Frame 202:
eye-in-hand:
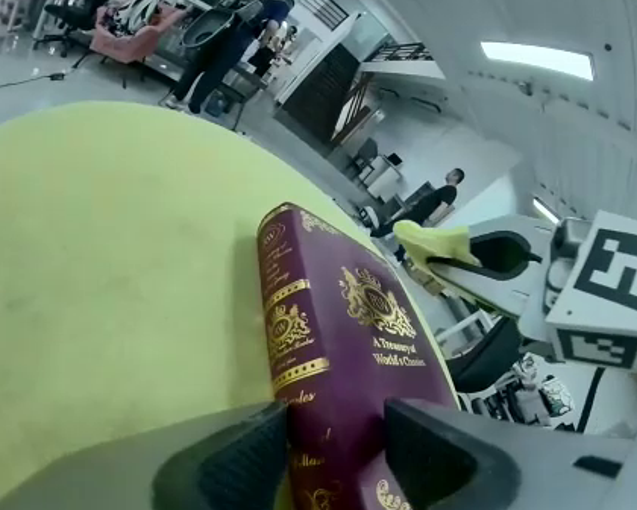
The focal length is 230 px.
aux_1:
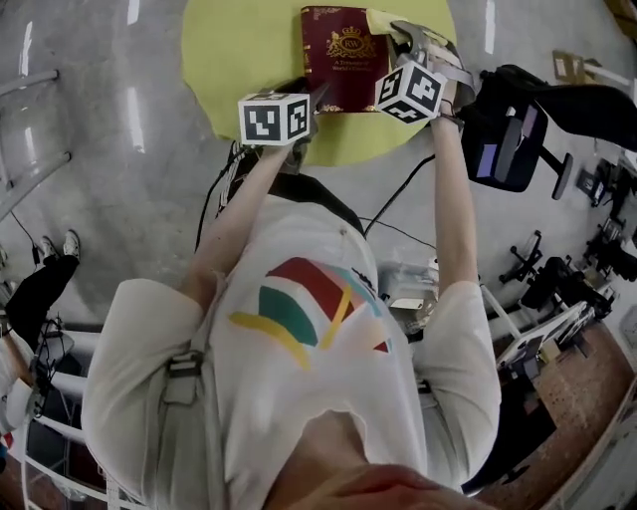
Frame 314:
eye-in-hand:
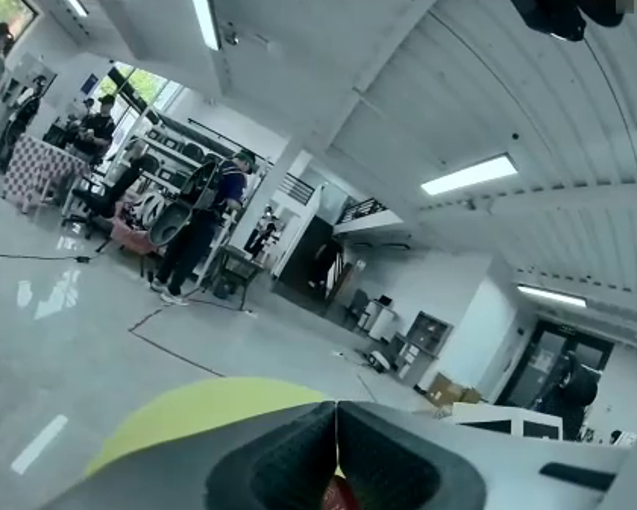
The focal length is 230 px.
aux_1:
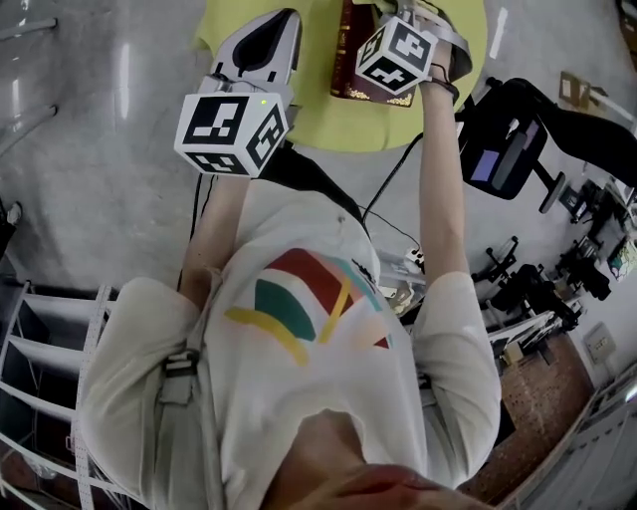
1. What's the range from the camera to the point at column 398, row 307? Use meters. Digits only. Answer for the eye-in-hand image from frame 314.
4.73
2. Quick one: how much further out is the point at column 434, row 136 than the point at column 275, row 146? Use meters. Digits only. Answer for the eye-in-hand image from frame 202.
0.97
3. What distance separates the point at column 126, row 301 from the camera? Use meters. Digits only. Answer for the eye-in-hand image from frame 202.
0.09
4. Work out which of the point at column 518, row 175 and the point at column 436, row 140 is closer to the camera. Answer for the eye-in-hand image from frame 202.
point at column 518, row 175
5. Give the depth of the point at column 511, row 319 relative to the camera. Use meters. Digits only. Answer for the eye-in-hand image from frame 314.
3.50
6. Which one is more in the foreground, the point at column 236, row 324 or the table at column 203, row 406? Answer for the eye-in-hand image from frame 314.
table at column 203, row 406
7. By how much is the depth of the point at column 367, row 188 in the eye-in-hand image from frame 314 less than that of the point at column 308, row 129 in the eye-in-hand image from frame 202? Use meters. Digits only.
0.99
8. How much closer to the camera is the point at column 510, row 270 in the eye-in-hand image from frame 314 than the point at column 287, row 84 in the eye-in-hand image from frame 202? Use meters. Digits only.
0.98
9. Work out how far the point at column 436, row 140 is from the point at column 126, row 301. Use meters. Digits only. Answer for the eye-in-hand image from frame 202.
5.23
